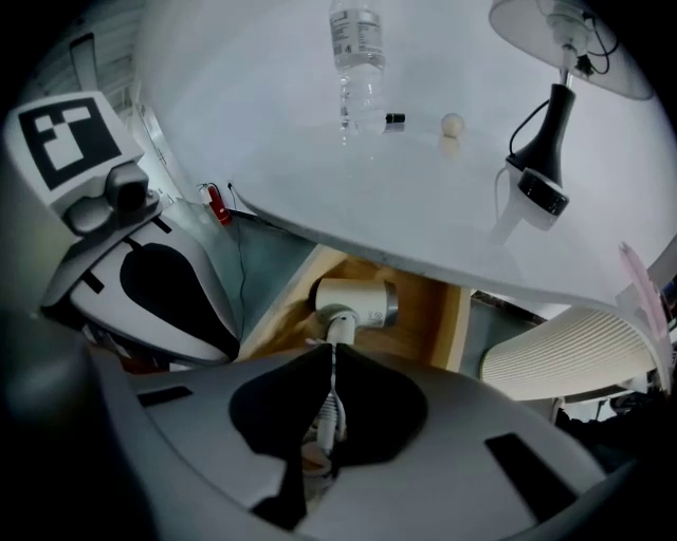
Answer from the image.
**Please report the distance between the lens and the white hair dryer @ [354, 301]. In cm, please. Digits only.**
21.8

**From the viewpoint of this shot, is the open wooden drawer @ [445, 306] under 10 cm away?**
No

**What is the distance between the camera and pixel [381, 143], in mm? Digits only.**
155

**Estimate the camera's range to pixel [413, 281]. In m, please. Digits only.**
0.301

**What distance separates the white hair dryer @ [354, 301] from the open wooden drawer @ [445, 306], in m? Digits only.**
0.139

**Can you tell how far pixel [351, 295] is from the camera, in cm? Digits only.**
22.2

